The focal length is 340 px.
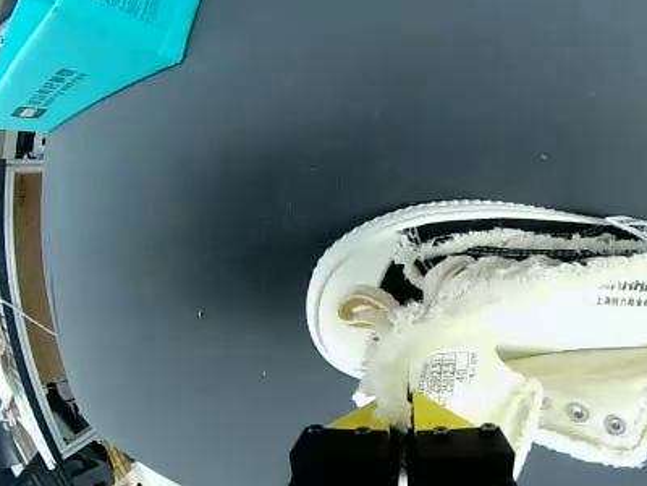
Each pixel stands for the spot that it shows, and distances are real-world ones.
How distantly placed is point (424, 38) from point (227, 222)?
0.184 meters

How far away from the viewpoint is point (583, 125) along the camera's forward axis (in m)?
0.150

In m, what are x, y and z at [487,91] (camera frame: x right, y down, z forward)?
(0.092, -0.093, 0.172)

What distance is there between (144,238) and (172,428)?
0.196m

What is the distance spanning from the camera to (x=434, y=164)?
188 mm

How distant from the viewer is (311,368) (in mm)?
229

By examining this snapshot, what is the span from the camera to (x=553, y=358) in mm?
137

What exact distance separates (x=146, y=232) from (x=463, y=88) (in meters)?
0.279

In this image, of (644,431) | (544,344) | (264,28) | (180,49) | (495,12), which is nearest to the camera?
(644,431)

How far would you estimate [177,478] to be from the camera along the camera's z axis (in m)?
0.323

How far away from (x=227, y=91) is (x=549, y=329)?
27.0cm

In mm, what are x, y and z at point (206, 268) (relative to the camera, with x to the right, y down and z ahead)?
(-93, 18, 257)

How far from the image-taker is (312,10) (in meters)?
0.213

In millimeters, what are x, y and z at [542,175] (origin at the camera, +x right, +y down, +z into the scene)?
(122, -42, 163)

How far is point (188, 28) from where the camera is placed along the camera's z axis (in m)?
0.254

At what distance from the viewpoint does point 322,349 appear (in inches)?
6.94

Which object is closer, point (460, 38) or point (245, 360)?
point (460, 38)

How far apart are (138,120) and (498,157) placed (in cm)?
31.6

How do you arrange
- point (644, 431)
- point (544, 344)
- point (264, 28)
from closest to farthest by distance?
point (644, 431), point (544, 344), point (264, 28)

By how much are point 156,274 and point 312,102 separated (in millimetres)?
197

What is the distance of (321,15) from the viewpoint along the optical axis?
0.690 ft

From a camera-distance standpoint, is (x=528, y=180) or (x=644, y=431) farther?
(x=528, y=180)

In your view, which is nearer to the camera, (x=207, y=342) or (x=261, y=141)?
(x=261, y=141)
